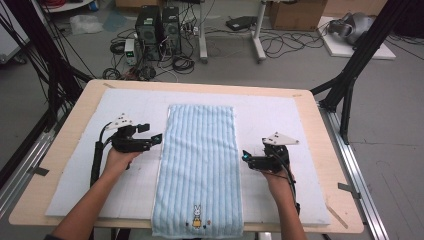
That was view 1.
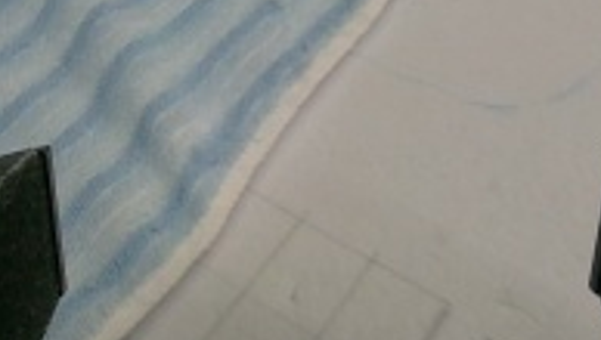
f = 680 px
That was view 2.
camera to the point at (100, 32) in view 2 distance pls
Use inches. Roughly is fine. roughly 8 inches
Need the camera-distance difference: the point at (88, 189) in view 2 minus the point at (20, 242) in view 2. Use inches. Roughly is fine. roughly 3 inches
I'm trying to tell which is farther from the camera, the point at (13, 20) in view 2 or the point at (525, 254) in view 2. the point at (13, 20) in view 2
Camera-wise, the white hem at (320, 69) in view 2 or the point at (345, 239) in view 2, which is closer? the point at (345, 239) in view 2
